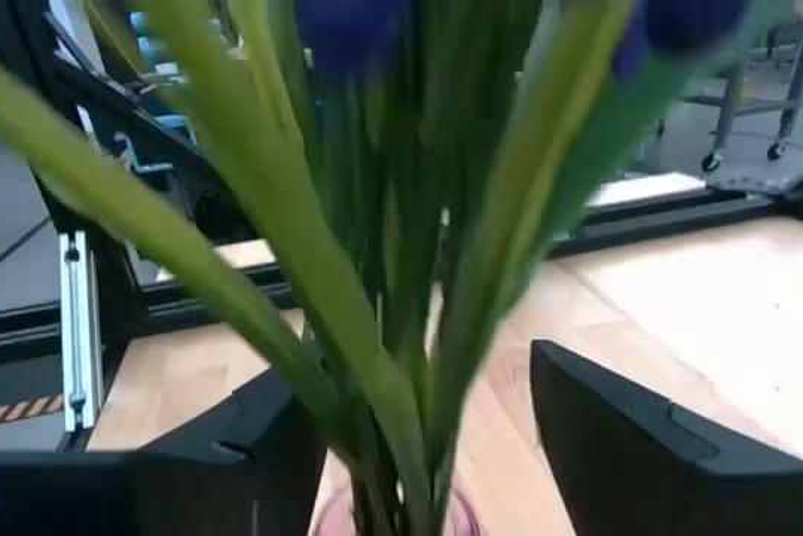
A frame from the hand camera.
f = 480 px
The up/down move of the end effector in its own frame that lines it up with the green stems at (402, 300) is 2.8 cm up.
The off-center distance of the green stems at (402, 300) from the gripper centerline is 0.9 cm left.
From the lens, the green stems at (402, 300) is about 6.7 cm away.
